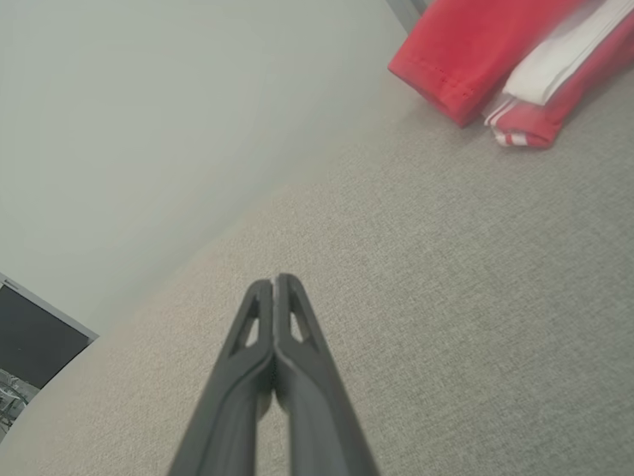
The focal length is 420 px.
Pixel (336, 10) and the garment located at (561, 3) sit about 52 cm from each other.
Pixel (211, 327) and pixel (61, 209) sit about 65 cm from each other.
Pixel (478, 32) and pixel (308, 148) sit about 54 cm from each other.
Pixel (22, 309) and pixel (288, 122) sit about 164 cm from each other.
